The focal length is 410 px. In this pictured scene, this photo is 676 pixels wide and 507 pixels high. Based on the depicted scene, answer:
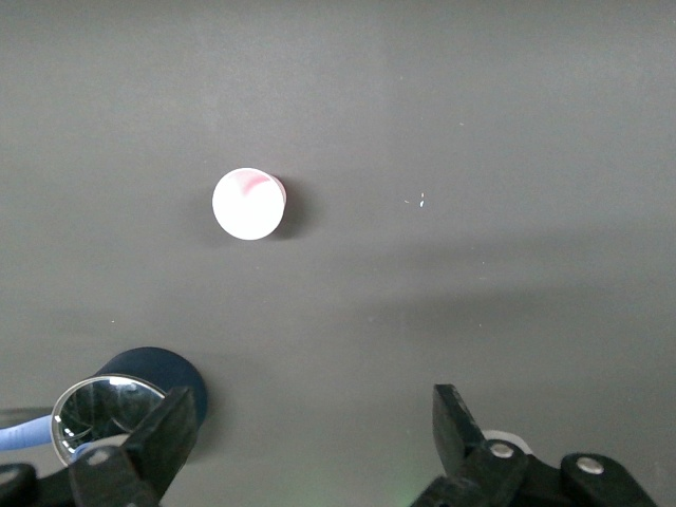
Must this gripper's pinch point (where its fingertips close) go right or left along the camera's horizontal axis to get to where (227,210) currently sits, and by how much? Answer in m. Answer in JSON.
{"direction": "left", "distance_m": 0.115}

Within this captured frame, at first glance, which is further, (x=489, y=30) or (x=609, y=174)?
(x=609, y=174)

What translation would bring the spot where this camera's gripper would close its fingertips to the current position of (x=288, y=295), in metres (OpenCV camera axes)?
(-0.059, -0.013, 0.376)

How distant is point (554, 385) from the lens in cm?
56.3

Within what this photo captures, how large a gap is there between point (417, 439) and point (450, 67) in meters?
0.498

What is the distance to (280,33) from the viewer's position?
0.462m

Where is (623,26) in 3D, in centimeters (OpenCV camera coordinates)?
(31.3, -25.6, 45.0)

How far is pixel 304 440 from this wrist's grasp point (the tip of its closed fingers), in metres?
0.481

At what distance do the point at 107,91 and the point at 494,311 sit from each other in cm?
55.3

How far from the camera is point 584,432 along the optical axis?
580 millimetres

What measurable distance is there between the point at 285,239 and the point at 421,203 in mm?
176

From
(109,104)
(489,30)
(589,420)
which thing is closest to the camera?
(489,30)

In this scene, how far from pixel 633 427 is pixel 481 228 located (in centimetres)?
37.2

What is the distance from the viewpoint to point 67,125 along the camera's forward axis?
494 millimetres

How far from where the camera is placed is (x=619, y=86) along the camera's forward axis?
46.5 centimetres

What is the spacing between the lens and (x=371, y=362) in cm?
56.2

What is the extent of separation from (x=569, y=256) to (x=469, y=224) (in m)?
0.136

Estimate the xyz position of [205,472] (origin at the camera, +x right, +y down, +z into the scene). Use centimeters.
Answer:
(-20.6, 32.6, 61.6)

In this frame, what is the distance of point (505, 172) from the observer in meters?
0.493

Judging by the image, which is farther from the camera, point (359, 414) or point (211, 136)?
point (359, 414)

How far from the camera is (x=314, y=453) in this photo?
602 millimetres

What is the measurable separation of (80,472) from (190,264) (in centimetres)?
45.4

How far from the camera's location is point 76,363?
1.885 ft

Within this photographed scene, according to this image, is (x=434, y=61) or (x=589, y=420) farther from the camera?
(x=589, y=420)

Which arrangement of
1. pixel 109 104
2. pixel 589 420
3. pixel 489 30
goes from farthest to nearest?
pixel 589 420 → pixel 109 104 → pixel 489 30

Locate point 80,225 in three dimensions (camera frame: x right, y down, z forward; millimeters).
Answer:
(-337, -42, 524)

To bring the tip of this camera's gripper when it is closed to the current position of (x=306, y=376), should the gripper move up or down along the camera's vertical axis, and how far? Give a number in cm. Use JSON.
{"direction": "down", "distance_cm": 10.3}
